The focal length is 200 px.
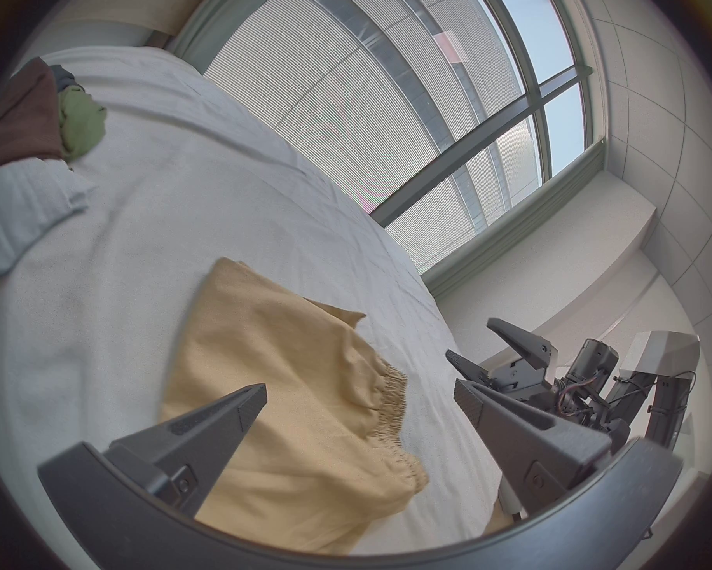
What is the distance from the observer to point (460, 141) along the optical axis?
110.1cm

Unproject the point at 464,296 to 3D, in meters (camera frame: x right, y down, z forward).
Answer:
(1.055, 0.108, 1.821)

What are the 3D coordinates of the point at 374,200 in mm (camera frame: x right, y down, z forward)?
(127, -594, 1350)

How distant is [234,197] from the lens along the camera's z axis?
27.6 centimetres

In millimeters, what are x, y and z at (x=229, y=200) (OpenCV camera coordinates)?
(-191, -128, 262)

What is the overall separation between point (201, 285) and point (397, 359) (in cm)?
33.5

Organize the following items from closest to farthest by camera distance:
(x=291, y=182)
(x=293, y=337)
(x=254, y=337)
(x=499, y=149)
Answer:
(x=254, y=337) → (x=293, y=337) → (x=291, y=182) → (x=499, y=149)

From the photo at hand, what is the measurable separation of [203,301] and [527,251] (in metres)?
2.320

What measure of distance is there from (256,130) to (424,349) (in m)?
0.892

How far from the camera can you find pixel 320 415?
154 millimetres

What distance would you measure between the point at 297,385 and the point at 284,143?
0.913 meters

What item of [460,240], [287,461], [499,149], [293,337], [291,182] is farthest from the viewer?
[460,240]

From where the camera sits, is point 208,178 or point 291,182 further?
point 291,182

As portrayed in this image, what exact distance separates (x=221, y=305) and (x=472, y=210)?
1775mm

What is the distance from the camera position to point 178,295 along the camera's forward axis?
143 millimetres

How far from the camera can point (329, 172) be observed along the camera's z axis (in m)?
1.137

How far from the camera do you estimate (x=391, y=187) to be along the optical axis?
1.307m

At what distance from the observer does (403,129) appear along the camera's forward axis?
3.338 feet

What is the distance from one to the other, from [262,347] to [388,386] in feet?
0.486

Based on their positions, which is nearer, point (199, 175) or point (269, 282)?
point (269, 282)

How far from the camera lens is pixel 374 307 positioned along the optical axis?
43.7 cm

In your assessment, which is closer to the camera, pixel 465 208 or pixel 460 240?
pixel 465 208

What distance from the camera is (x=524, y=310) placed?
1.459 m
